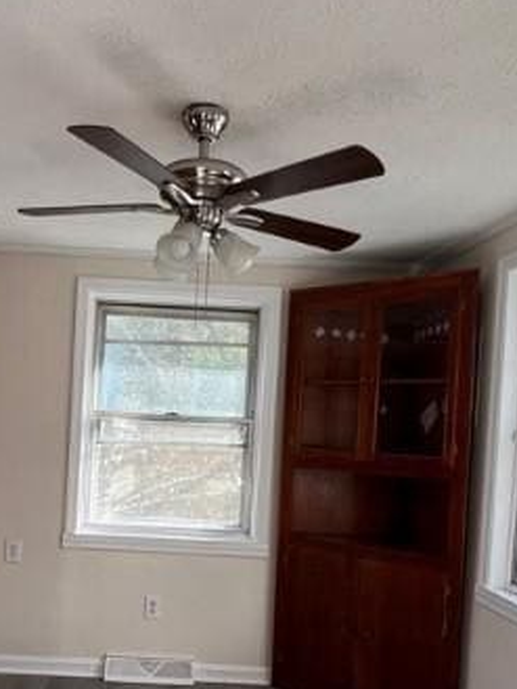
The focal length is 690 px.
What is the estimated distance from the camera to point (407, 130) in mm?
2328

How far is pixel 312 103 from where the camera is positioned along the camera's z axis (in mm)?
2129

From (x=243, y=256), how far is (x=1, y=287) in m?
2.01

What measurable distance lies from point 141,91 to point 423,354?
2.04 meters

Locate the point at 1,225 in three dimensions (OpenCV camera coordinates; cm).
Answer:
(-126, -56, 332)

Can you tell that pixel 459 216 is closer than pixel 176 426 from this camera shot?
Yes

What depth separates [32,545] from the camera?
352cm

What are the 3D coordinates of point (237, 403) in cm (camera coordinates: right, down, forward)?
(-14, 35, 386)

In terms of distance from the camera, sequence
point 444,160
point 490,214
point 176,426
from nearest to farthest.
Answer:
point 444,160, point 490,214, point 176,426

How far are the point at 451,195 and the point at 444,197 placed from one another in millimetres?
29

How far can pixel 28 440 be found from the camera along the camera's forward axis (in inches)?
142

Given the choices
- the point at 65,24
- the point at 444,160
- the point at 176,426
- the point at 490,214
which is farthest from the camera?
the point at 176,426

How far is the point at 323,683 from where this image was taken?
340 centimetres

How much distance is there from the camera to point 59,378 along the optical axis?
12.0 feet

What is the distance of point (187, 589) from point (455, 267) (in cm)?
217

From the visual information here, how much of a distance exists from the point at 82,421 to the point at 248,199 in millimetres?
2032

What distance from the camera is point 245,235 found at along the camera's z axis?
3.50 meters

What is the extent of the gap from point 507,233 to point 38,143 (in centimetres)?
201

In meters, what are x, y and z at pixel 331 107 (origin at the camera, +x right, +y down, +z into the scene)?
(0.19, -0.65, 2.16)

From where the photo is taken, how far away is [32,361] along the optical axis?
3.65 m

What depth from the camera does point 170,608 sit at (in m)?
3.58

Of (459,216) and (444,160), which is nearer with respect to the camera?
(444,160)

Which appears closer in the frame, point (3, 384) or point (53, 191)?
point (53, 191)
